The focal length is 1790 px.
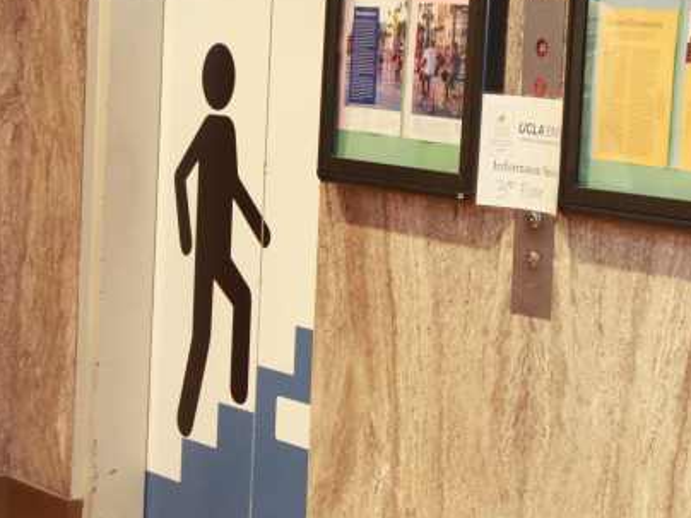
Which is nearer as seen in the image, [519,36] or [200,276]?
[519,36]

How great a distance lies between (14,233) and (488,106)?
1.84 m

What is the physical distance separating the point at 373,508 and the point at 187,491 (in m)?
0.92

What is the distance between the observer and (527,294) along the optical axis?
3.37 meters

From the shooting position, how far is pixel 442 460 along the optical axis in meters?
3.60

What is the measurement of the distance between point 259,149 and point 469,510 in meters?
1.12

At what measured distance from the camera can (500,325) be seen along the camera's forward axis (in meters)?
3.44

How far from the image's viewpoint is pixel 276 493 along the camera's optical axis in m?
4.24

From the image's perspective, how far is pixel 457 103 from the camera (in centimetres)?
351

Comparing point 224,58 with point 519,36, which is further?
point 224,58

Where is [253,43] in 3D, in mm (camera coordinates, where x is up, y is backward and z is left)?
(511, -4232, 217)

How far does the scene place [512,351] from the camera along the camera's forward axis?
3415 mm

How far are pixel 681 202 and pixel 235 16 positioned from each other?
1.59 metres

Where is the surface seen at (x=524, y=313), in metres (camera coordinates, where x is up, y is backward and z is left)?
(-0.10, -3.38, -0.34)

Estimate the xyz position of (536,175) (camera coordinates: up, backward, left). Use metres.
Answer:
(0.16, -3.34, -0.35)

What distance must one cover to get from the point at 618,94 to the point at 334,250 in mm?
872

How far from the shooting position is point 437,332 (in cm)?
359

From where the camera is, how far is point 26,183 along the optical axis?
15.7ft

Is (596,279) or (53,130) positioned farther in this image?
(53,130)

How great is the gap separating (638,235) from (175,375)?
1728 millimetres

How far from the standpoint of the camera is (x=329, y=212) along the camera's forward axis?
151 inches
